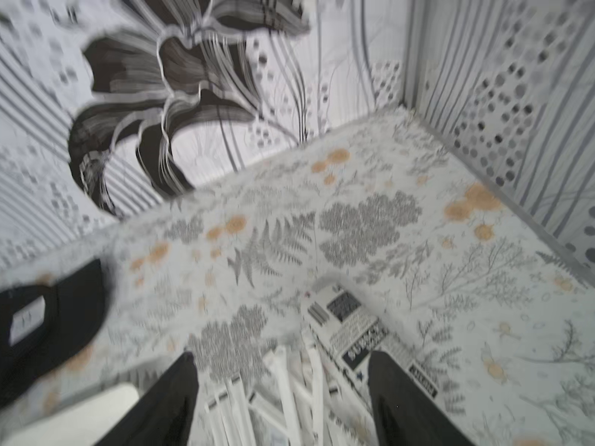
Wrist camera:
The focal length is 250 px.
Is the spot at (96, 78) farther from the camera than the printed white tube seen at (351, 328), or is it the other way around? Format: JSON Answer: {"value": "spot at (96, 78)"}
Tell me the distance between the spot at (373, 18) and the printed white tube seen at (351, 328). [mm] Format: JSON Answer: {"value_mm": 463}
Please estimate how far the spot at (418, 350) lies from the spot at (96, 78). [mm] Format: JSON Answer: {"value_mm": 567}
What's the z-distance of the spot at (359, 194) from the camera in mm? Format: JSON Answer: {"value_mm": 403}
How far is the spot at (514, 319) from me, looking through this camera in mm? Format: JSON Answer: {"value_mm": 271}
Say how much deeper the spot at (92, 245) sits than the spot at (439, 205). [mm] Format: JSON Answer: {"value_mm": 112}
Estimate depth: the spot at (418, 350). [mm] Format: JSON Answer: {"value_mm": 272}
